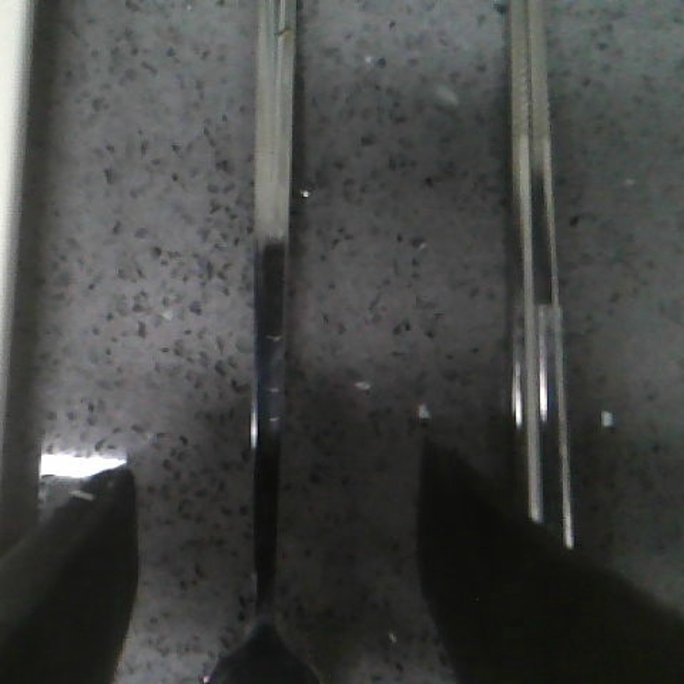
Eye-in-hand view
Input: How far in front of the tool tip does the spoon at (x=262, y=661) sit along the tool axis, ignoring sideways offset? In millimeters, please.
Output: Something like 6 mm.
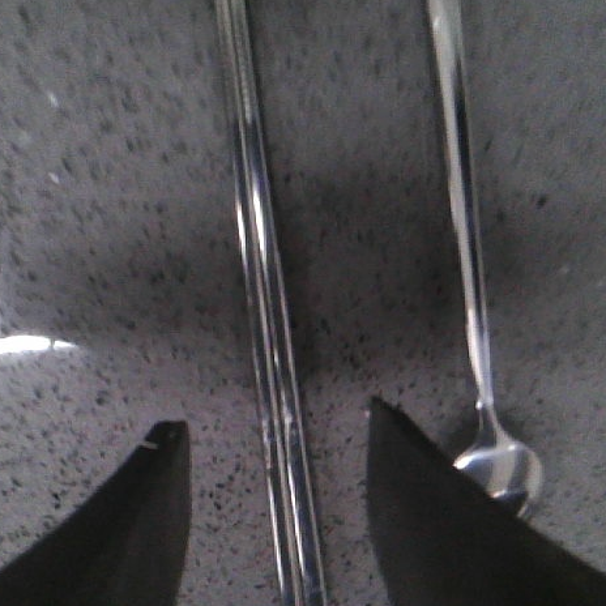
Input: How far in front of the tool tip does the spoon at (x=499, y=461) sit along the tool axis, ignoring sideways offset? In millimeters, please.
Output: Something like 66 mm.
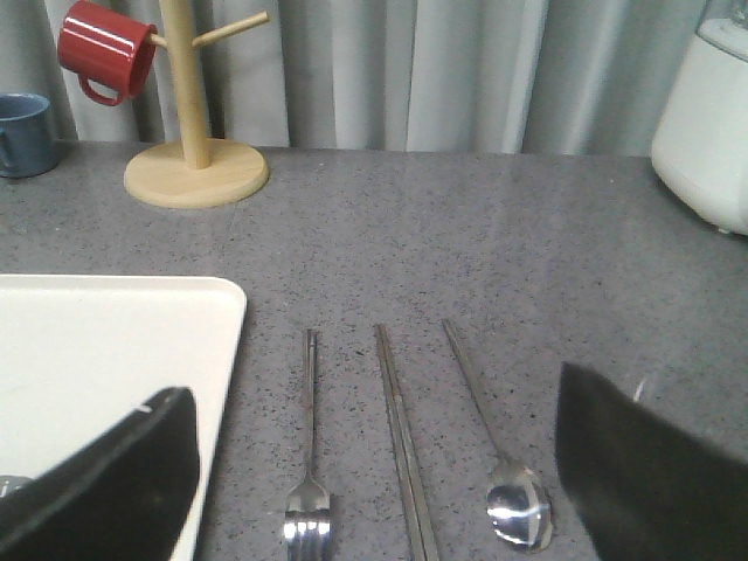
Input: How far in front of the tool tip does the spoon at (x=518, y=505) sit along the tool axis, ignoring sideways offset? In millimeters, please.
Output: Something like 159 mm.
